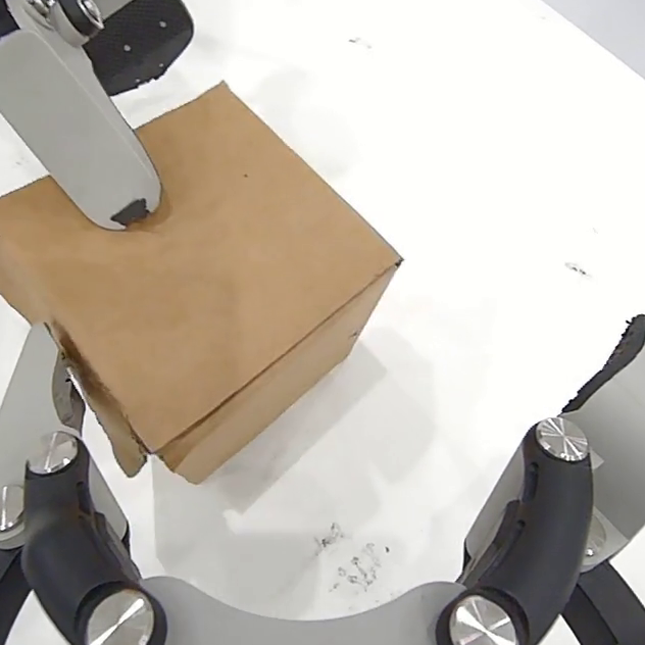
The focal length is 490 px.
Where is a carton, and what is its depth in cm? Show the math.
Position in the image: (186, 282)
Edges: (70, 358), (322, 179)
Span in pixels = sqrt((322 - 70)**2 + (358 - 179)**2) = 309 px
Actual span ~ 7.9 cm
Depth = focal length * actual span / span in pixels = 490 * 7.9 / 309 = 12.5 cm
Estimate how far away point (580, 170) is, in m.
0.260
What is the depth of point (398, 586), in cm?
17.4
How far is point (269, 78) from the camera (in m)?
0.265
